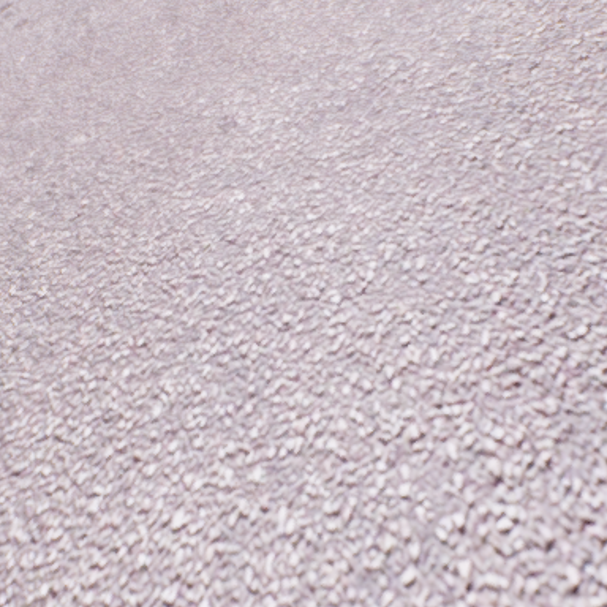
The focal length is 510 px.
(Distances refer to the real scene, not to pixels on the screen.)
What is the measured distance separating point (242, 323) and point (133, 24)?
3.97ft

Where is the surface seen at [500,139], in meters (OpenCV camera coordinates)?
(0.30, -0.25, 0.78)

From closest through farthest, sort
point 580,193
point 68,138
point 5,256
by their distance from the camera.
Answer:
point 580,193
point 5,256
point 68,138

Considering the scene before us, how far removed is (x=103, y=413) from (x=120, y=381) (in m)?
0.05

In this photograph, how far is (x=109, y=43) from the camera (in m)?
1.43

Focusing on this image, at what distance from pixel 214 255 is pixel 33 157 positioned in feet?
2.14

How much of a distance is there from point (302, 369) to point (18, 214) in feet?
2.48

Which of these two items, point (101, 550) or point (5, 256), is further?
point (5, 256)

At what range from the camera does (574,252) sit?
636 millimetres

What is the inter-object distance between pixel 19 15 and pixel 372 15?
1.46 m

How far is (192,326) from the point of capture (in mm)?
732

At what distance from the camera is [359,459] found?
0.56 metres

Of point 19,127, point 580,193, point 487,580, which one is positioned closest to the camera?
point 487,580

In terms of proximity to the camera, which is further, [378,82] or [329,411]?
[378,82]

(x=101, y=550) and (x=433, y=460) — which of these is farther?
(x=101, y=550)

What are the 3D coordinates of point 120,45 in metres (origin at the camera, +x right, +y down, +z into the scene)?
(-0.52, -0.73, 1.40)

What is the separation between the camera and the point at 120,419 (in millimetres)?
672

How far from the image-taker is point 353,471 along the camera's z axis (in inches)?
21.8

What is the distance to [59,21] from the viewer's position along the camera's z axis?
1.65 meters

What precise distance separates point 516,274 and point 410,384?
0.20 meters

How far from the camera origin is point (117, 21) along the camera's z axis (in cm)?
151

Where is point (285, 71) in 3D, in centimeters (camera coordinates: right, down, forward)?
(-4, -50, 107)

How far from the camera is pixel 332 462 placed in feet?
1.86
